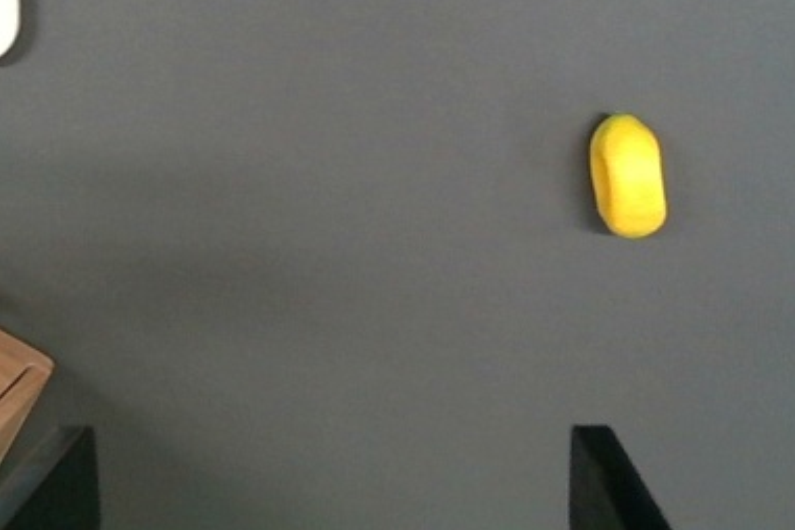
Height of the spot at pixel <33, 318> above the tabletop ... 0.0 in
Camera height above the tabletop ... 21.9 in
